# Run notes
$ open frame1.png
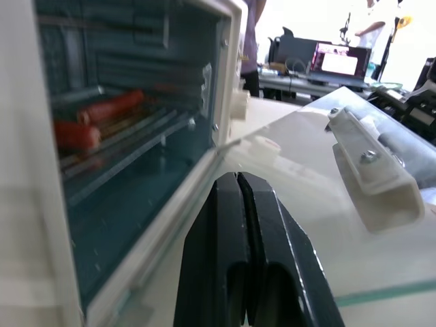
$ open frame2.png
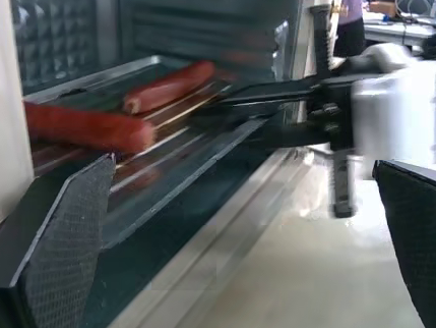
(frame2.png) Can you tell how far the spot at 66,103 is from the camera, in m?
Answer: 0.32 m
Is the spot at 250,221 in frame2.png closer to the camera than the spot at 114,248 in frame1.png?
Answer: no
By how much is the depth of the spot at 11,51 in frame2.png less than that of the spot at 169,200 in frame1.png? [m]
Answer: 0.16 m
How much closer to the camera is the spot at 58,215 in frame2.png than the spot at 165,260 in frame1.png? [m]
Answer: 0.14 m
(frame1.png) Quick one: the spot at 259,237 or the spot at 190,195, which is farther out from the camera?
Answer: the spot at 190,195
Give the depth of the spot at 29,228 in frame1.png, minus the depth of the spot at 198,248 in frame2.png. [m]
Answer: -0.12 m
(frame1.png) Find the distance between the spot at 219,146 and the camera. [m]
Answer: 0.39 m
